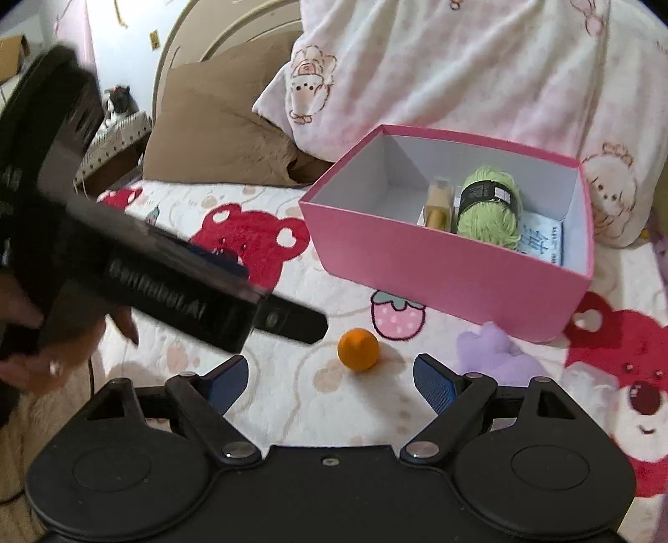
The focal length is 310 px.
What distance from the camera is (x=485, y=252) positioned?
8.85 inches

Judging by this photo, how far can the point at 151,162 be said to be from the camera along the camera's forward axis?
72.5 cm

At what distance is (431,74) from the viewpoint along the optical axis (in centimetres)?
34.1

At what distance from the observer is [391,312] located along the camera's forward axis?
1.094 feet

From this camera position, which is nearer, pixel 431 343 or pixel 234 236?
pixel 431 343

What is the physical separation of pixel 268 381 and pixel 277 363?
0.023 meters

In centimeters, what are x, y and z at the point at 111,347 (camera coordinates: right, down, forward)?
(-32.0, 8.0, 37.1)

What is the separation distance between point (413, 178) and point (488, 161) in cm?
12.5

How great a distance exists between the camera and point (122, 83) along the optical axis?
3.509 ft

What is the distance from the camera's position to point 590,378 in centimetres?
19.9

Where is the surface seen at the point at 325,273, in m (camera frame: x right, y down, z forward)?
(-0.006, -0.024, 0.394)

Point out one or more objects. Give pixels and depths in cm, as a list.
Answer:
- pink box (438,271): 27.6 cm
- pink-white pillow (480,62): 29.3 cm
- green yarn ball (488,208): 30.1 cm
- gold-capped bottle (438,204): 34.8 cm
- blue-white packet (540,244): 31.9 cm
- brown pillow (217,133): 56.8 cm

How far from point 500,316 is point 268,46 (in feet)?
2.069

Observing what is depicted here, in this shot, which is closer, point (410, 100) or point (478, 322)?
point (478, 322)

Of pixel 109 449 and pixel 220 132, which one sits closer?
pixel 109 449

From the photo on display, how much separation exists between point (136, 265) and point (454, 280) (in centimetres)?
25.4

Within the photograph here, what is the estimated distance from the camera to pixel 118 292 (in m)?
0.091

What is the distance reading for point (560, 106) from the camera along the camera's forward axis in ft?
0.851
